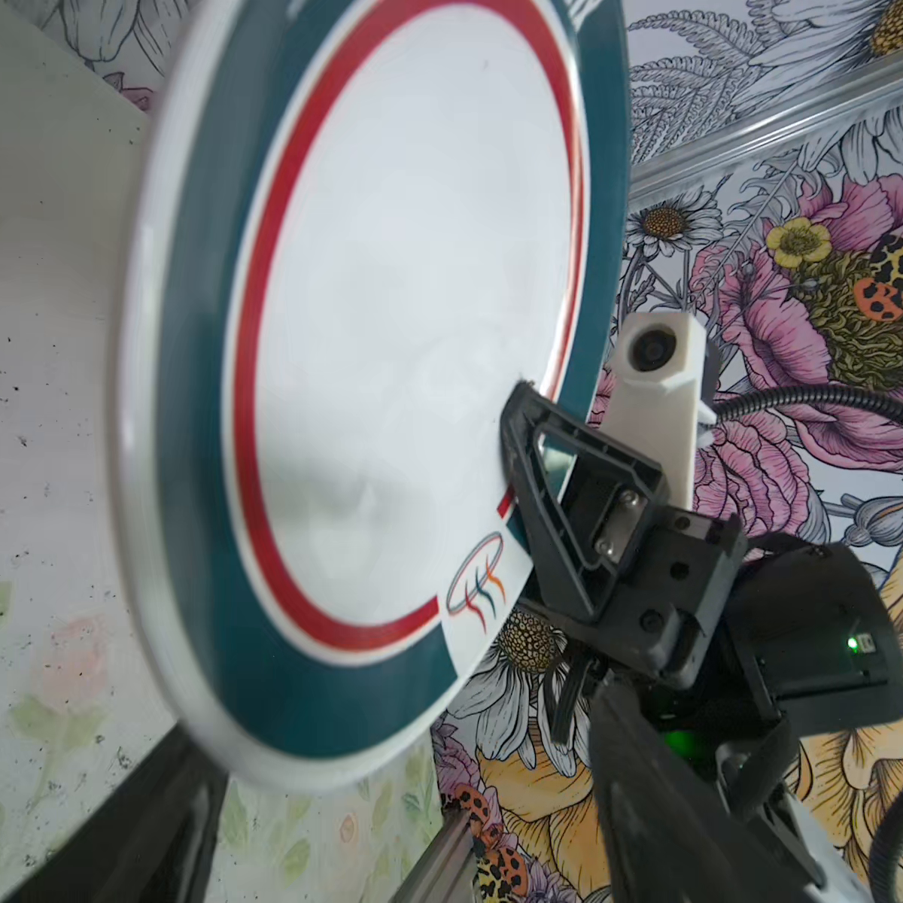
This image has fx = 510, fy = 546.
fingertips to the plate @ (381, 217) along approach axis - 4.1 cm
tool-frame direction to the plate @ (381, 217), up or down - up
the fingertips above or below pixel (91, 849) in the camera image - above
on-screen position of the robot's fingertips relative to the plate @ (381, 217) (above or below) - below
